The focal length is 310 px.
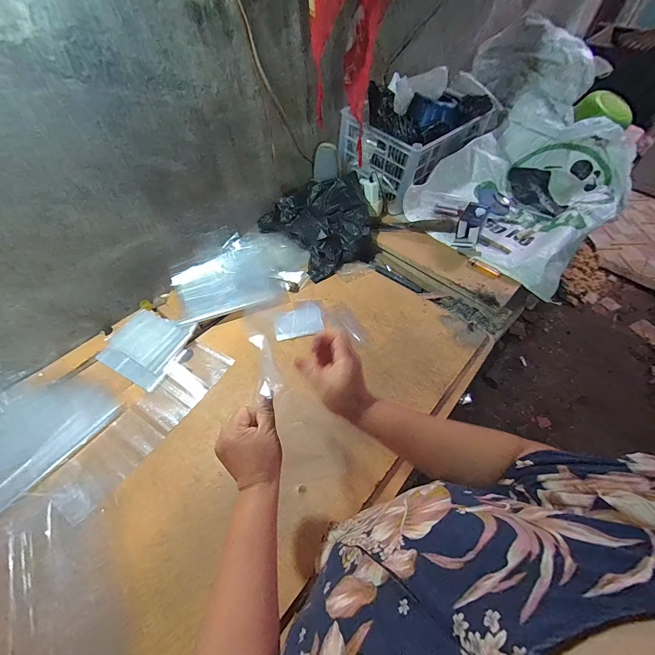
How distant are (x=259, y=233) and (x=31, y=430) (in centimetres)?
66.7

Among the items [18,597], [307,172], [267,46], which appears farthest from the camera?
[307,172]

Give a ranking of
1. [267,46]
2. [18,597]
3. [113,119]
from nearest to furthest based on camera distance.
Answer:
[18,597] → [113,119] → [267,46]

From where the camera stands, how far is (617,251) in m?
2.019

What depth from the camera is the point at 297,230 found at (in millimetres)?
886

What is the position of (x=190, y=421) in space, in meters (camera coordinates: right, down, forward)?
(-0.270, 0.185, 0.608)

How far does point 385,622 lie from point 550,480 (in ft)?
0.584

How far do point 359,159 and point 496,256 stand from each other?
0.466m

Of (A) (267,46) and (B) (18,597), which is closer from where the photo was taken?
(B) (18,597)

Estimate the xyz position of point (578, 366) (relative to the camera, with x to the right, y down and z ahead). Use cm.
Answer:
(123.7, 19.0, 151.7)

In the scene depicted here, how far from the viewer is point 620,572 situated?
17.4 cm

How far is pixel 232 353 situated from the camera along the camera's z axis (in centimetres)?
71.3

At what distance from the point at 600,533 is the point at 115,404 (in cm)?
75.0

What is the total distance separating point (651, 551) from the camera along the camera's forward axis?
0.573ft

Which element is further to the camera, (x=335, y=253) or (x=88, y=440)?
(x=335, y=253)

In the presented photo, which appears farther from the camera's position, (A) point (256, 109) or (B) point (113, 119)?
(A) point (256, 109)

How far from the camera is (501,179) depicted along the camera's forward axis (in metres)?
0.976

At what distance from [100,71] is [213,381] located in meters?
0.564

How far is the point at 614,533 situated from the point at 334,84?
1024mm

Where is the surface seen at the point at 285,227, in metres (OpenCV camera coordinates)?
(-0.122, -0.289, 0.894)

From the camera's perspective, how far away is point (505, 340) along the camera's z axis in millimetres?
1639

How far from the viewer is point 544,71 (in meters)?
0.938

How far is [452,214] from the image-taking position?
3.053 ft
